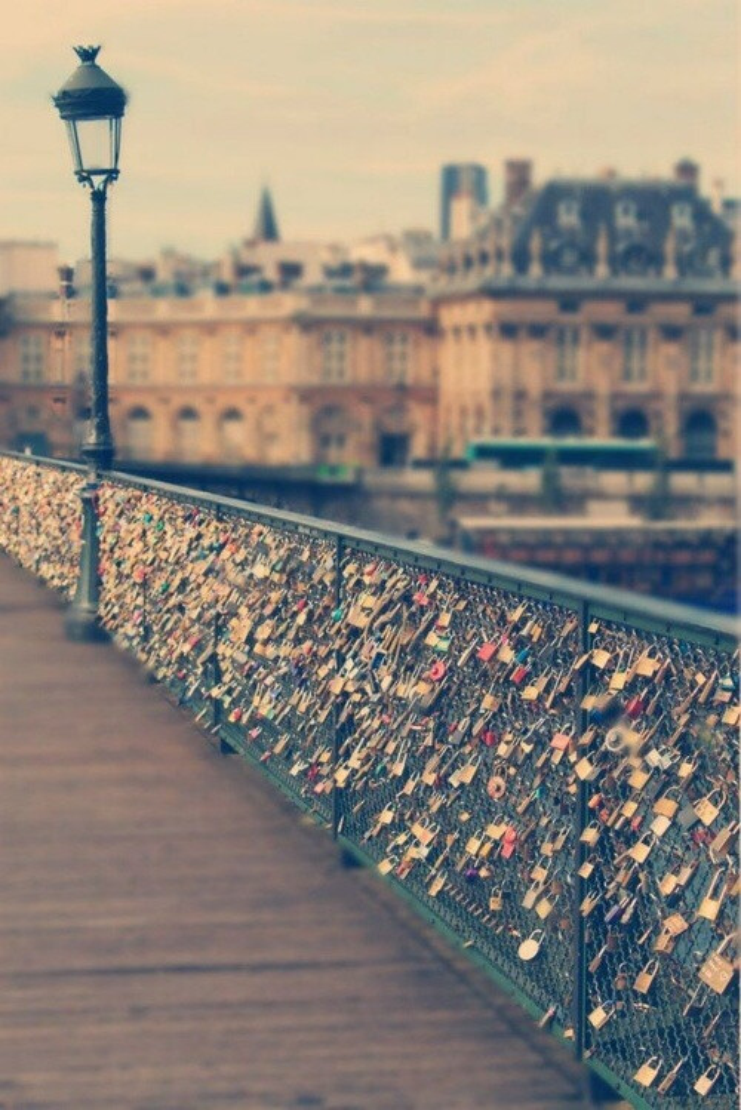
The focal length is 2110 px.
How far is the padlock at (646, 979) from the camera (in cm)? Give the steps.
Endpoints: (654, 960), (638, 993)
True span ~ 10.4 cm
Span in pixels = sqrt((654 - 638)**2 + (993 - 960)**2) = 37 px
Depth = focal length * true span / span in pixels = 2110 * 10.4 / 37 = 593.1 cm
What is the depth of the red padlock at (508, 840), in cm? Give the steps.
Endpoints: (511, 826), (505, 859)
True span ~ 10.9 cm
Span in pixels = sqrt((511 - 505)**2 + (859 - 826)**2) = 34 px
Depth = focal length * true span / span in pixels = 2110 * 10.9 / 34 = 676.4 cm
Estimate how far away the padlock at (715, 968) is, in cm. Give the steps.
Endpoints: (736, 933), (704, 985)
True span ~ 15.3 cm
Span in pixels = sqrt((736 - 704)**2 + (985 - 933)**2) = 61 px
Depth = focal length * true span / span in pixels = 2110 * 15.3 / 61 = 529.2 cm
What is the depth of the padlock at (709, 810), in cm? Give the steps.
Endpoints: (696, 817), (722, 801)
True span ~ 8.0 cm
Span in pixels = sqrt((722 - 696)**2 + (817 - 801)**2) = 31 px
Depth = focal length * true span / span in pixels = 2110 * 8.0 / 31 = 544.5 cm
